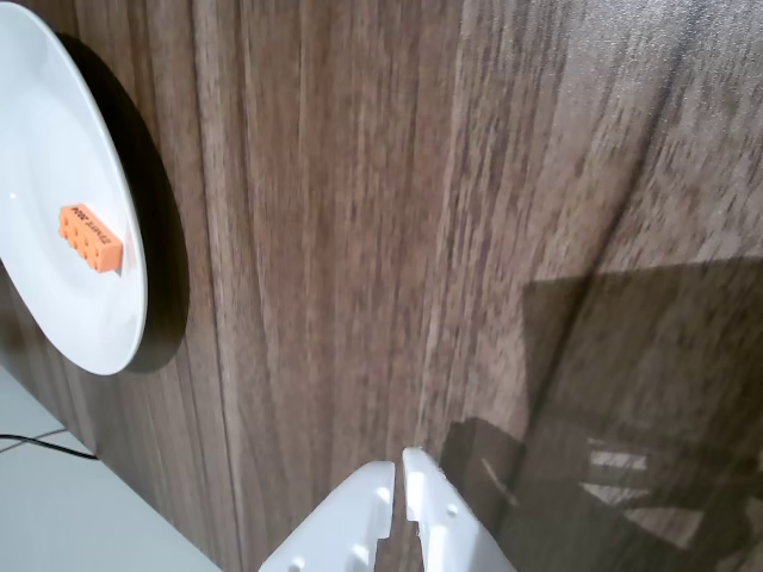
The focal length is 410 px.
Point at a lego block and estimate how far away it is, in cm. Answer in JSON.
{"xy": [91, 236], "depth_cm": 20.9}
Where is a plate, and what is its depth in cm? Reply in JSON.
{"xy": [70, 323], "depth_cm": 27.3}
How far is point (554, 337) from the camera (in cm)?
10.8
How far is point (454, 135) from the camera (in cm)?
10.8
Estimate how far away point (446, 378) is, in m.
0.132
